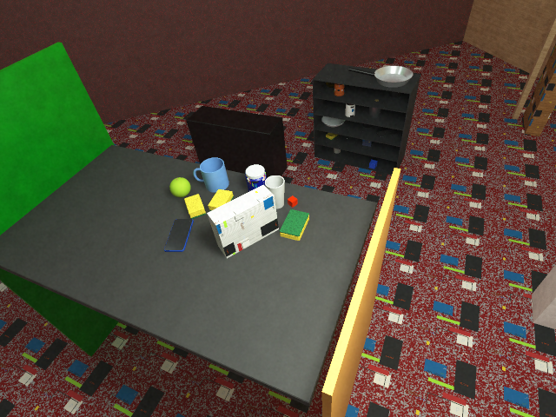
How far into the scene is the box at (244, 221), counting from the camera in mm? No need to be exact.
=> Looks like 1055 mm.
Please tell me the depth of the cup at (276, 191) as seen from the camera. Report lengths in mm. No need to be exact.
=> Roughly 1176 mm.
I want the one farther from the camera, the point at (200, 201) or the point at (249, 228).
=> Farther: the point at (200, 201)
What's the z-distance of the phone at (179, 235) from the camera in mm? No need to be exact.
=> Around 1188 mm.
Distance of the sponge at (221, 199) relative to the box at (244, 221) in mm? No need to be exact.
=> Best guess: 244 mm.
